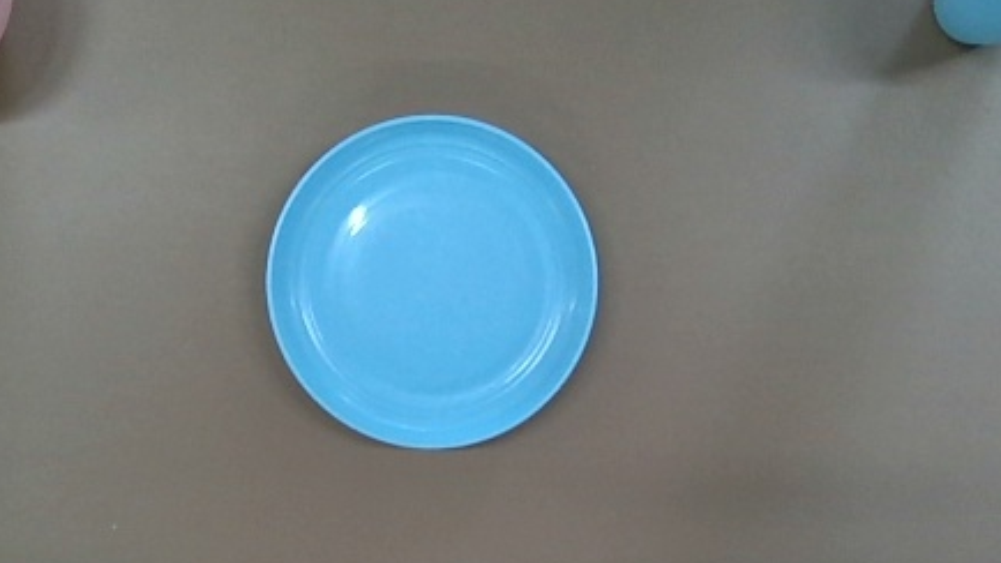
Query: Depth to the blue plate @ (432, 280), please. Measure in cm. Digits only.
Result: 55.4
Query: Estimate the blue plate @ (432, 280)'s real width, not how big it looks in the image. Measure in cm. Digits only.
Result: 20.2
